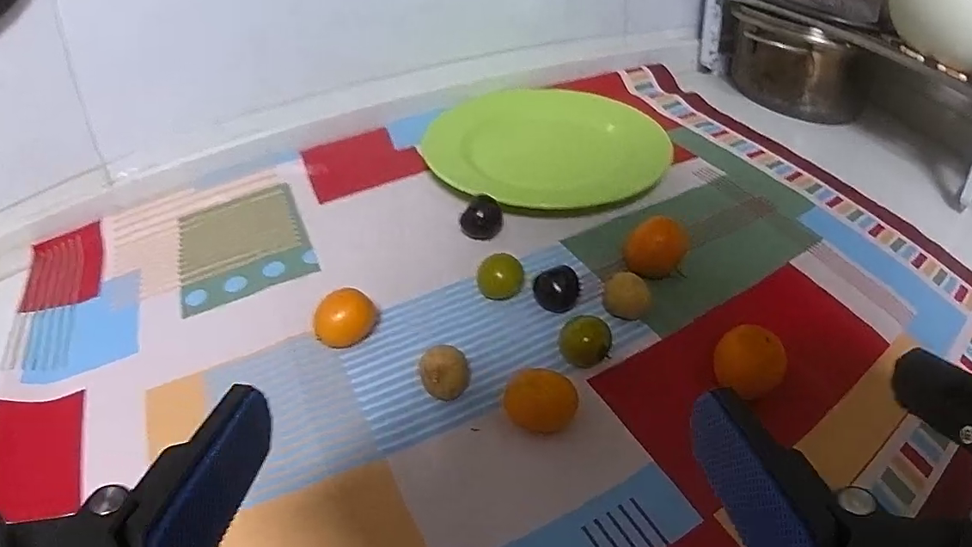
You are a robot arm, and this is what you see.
Quick check: width of the smaller orange fruit at (346, 316) in cm?
My estimate is 3.7 centimetres.
Tell me how far into the scene the green plate sits, measured from the camera. Give it in cm.
Somewhere near 46.4 centimetres.
Could you figure out which of the small orange at (747, 358) and the dark fruit at (556, 288) is farther away?
Looks like the dark fruit.
Report the point-to-point distance between the dark fruit at (556, 288) and the green plate at (537, 149). Give it in cm.
Roughly 19.7 centimetres.
What's the depth of the smaller orange fruit at (346, 316) in this frame in cm?
The smaller orange fruit at (346, 316) sits about 28.3 centimetres away.
